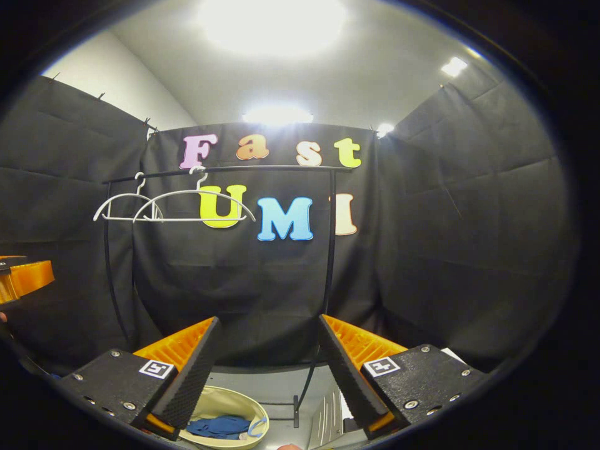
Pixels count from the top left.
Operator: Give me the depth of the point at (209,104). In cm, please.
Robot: 228 cm.
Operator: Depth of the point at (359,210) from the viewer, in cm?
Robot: 126 cm.
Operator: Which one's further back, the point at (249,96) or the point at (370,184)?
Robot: The point at (249,96).
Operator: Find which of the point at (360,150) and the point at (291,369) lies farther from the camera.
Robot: The point at (360,150).
